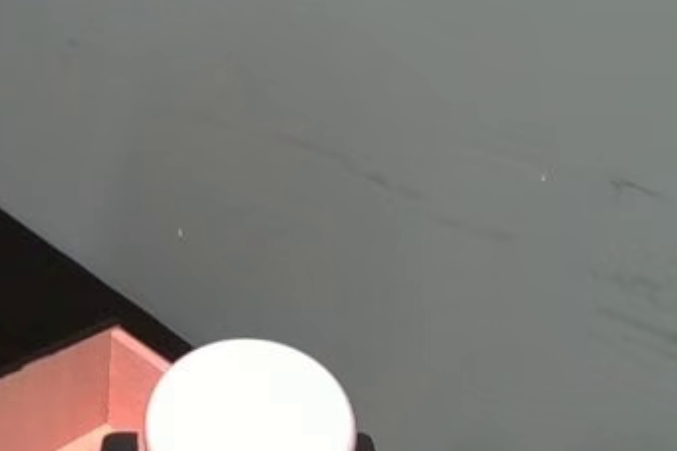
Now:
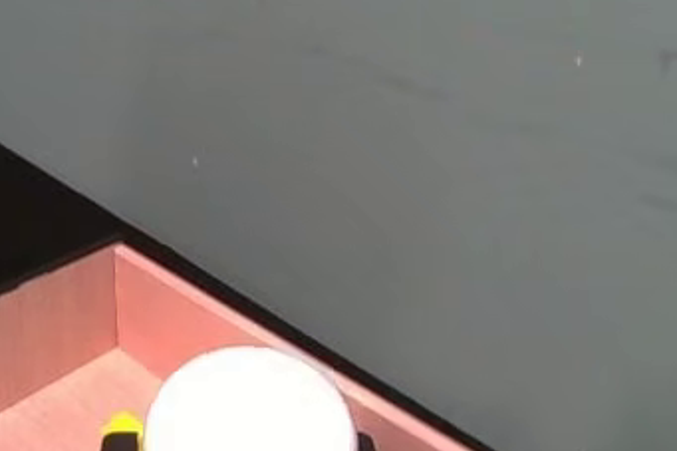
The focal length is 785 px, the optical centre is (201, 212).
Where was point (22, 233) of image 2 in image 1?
[7, 292]
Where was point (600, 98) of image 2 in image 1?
[560, 215]
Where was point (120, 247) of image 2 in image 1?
[116, 331]
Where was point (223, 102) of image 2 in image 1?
[211, 182]
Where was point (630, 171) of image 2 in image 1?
[585, 283]
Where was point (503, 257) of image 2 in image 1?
[468, 350]
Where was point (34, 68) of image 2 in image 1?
[27, 131]
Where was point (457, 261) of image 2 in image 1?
[425, 350]
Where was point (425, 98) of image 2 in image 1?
[402, 199]
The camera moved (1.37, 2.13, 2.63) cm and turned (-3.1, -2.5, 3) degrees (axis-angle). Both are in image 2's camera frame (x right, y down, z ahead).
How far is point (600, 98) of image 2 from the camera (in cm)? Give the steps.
Same point in image 1: (560, 215)
Lens distortion: small
Without the rotation = (560, 215) rotated by (3.1, 2.5, -3) degrees = (602, 152)
Shift in y = 152 − 98 = 54 px
Pixels from centre = 152 − 212 = -60 px
Depth = (focal length × move down − pixels from centre × move ahead) ÷ shift = (785 × 2.13 − (-60) × 2.63) ÷ 54 = (1672.05 − (-157.8)) ÷ 54 = 1829.85 ÷ 54 = 33.9 cm
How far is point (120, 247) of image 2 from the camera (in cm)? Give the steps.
Same point in image 1: (116, 331)
Lens distortion: small
Without the rotation = (116, 331) rotated by (3.1, 2.5, -3) degrees = (156, 291)
Shift in y = 291 − 247 = 44 px
Pixels from centre = 291 − 212 = 79 px
Depth = (focal length × move down − pixels from centre × move ahead) ÷ shift = (785 × 2.13 − 79 × 2.63) ÷ 44 = (1672.05 − 207.77) ÷ 44 = 1464.28 ÷ 44 = 33.3 cm
